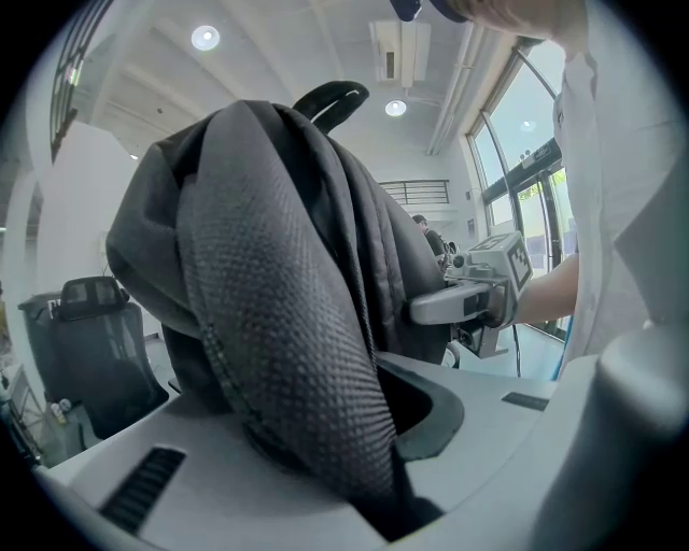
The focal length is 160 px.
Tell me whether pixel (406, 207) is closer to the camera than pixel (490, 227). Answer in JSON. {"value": false}
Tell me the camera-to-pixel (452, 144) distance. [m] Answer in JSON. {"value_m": 3.19}
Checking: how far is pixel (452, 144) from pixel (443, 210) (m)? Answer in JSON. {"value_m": 1.88}
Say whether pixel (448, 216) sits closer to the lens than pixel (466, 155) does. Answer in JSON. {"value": false}
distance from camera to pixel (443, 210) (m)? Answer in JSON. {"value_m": 4.02}
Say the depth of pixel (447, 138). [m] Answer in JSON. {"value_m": 3.33}
